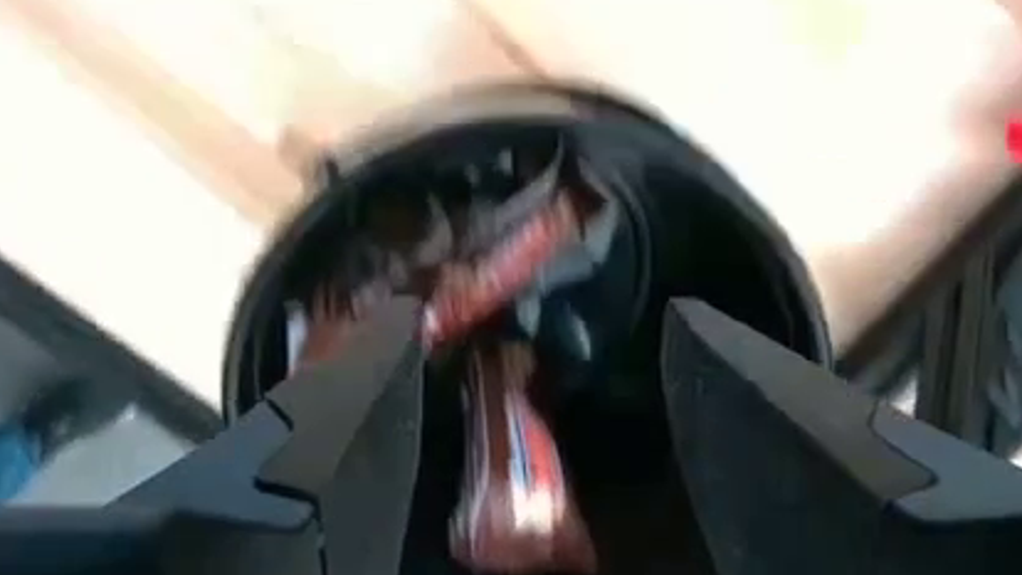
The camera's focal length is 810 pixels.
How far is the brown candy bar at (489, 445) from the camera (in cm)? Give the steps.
Real span ≈ 6.1 cm
Endpoints: (467, 373), (530, 573)
Span in pixels = √((530 − 467)² + (573 − 373)²) = 210 px
Distance from the camera = focal length × real span / span in pixels = 810 × 6.1 / 210 = 23.5 cm
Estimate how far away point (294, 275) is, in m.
0.203
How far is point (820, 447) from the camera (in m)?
0.066
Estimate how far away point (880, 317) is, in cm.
31.5
